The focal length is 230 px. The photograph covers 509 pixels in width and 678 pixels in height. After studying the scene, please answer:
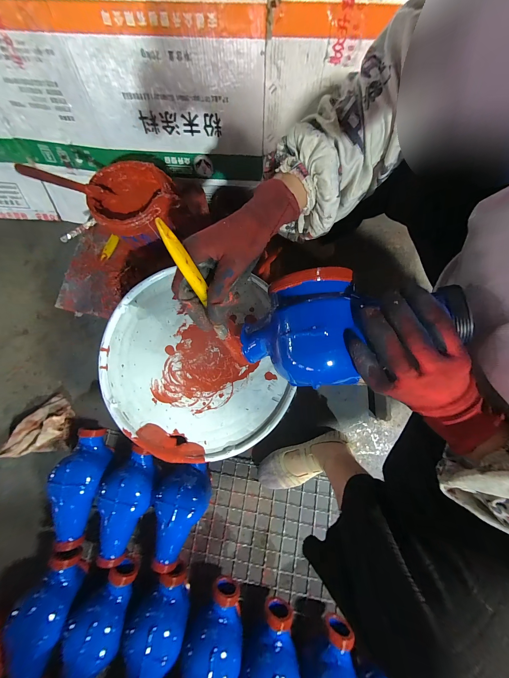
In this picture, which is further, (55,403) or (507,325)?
(55,403)

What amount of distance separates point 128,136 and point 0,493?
0.93m

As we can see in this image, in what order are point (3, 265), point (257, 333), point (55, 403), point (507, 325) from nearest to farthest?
point (507, 325)
point (257, 333)
point (55, 403)
point (3, 265)

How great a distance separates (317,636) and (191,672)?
27.8 centimetres

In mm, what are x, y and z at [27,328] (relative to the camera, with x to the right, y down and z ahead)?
(-682, -32, 700)

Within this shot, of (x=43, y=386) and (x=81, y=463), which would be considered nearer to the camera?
(x=81, y=463)

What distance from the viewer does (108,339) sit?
0.35 metres

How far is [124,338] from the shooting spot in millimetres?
354

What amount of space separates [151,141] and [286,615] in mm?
1090

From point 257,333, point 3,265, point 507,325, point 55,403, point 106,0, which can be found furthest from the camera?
point 3,265

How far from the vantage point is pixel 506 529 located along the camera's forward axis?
0.21 metres

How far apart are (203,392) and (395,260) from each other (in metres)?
0.75

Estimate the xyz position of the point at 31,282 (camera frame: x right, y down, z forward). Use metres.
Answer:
(-0.689, -0.176, 0.719)

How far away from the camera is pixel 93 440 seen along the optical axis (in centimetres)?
54.7

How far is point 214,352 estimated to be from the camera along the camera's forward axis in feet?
1.15

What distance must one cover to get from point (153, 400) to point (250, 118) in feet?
2.00

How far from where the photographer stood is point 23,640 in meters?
0.45

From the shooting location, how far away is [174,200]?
44.7cm

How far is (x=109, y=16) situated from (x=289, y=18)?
0.994 ft

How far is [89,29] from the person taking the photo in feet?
1.36

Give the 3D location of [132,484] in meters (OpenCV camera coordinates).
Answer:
(-0.269, 0.321, 0.513)

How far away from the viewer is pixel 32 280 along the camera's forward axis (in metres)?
0.72

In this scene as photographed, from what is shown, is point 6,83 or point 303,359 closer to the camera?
point 303,359
